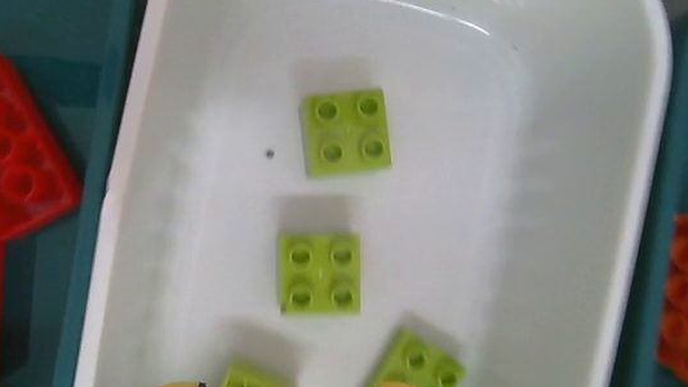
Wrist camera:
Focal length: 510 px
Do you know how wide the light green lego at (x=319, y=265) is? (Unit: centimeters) 3.1 centimeters.
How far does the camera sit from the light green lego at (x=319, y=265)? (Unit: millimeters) 198 millimeters.
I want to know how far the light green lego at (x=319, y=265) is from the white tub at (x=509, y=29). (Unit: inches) 5.0 inches.
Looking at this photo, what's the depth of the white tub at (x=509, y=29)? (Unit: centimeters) 21.2 centimeters.
